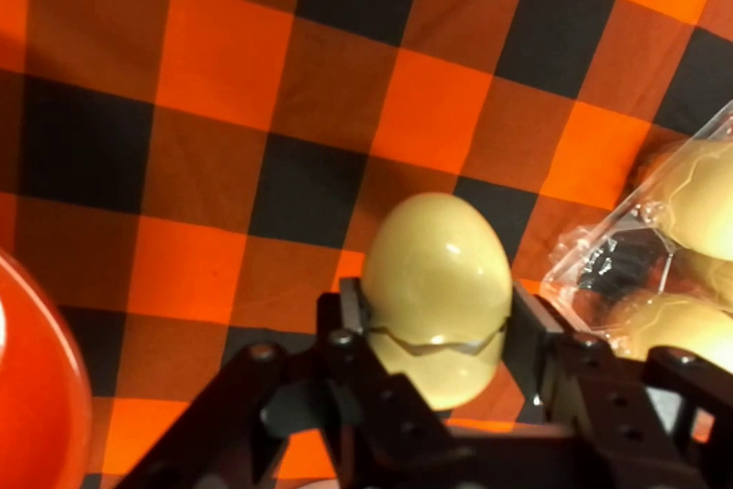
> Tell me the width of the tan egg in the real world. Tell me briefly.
About 4.2 centimetres.
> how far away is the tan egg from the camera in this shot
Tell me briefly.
Depth: 14.6 centimetres.
